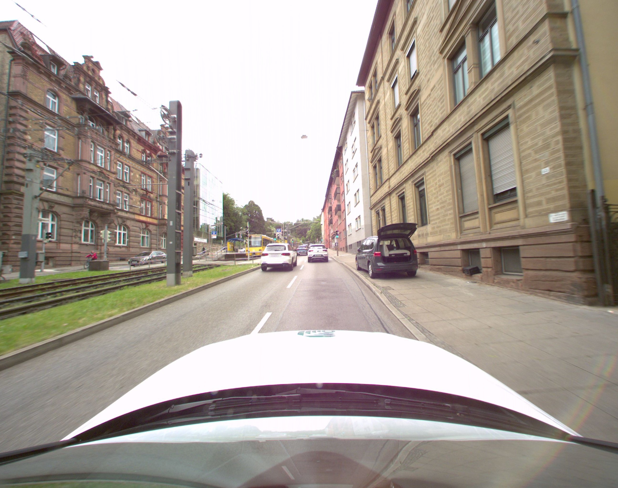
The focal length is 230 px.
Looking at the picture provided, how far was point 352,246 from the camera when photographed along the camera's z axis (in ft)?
96.6

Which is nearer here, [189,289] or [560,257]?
[560,257]

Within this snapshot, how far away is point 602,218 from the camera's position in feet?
14.6

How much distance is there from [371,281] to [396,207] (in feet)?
22.5

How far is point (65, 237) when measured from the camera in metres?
22.2

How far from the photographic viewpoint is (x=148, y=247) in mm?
33918

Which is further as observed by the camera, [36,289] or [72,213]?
[72,213]

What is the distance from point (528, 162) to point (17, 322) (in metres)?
11.7

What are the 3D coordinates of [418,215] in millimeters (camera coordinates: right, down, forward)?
(5186, -1335, 11408)

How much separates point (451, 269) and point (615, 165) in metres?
4.67

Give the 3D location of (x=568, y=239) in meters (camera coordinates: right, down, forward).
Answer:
(5.13, -0.07, 4.64)

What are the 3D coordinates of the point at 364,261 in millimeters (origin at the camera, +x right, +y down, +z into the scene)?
(2212, 808, 9934)

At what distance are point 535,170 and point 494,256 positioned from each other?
244 cm

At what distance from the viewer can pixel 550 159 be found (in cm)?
498

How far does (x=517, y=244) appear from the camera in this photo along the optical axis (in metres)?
5.76

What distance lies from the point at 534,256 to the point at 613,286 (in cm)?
124

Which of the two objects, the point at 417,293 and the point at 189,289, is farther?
the point at 189,289

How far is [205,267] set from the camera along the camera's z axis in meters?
17.6

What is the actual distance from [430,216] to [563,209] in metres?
5.31

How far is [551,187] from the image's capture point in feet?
16.3

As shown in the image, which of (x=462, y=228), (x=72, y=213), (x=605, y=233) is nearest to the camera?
(x=605, y=233)

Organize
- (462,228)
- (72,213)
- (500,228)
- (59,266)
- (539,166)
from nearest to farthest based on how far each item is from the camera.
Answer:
1. (539,166)
2. (500,228)
3. (462,228)
4. (59,266)
5. (72,213)

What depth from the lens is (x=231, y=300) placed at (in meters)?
6.59
